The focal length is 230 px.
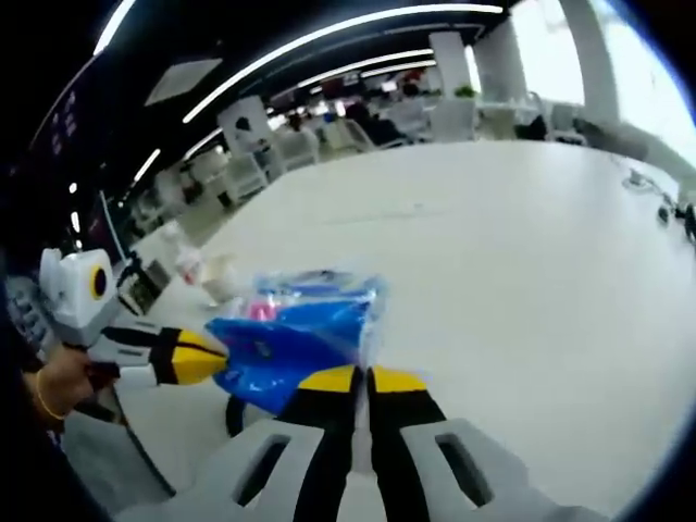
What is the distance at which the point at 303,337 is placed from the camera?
133 mm

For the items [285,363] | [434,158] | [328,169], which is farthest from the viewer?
[328,169]

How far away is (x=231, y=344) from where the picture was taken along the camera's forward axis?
0.516ft

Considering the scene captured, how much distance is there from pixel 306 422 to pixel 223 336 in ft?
0.430

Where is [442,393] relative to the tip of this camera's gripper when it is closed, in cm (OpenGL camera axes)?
(6.5, -6.2, -5.2)

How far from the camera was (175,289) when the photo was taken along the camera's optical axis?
0.496m

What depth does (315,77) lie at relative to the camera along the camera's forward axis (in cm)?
375.9

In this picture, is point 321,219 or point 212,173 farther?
point 212,173

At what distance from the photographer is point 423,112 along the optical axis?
7.510 ft

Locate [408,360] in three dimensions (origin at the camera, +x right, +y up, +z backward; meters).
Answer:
(0.050, -0.096, -0.216)

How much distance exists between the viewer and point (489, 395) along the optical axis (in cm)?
16.0

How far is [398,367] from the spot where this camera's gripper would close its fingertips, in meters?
0.102

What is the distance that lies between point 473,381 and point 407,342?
3.27 inches

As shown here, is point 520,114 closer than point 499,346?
No

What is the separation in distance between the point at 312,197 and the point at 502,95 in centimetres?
477.6

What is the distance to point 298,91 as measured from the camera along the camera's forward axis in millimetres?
2593

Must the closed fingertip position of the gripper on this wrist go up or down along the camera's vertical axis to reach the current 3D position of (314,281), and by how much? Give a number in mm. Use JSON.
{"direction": "up", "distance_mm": 32}

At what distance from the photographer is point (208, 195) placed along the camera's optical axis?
164.55 inches

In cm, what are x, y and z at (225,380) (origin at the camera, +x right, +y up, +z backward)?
(-10.7, -9.2, -14.6)

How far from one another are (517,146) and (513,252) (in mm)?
656

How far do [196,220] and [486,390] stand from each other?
5428 millimetres

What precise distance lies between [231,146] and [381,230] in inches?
216.74

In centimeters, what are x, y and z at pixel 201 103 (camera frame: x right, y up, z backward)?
(-321.2, 330.3, -299.8)

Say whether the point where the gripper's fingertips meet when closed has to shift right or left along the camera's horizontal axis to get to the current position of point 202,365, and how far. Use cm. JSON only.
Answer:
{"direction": "left", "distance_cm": 13.2}

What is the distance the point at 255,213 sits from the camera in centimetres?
72.4

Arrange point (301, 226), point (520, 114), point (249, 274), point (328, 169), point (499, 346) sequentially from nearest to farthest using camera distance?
point (499, 346), point (249, 274), point (301, 226), point (328, 169), point (520, 114)

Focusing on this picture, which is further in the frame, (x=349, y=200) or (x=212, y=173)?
(x=212, y=173)
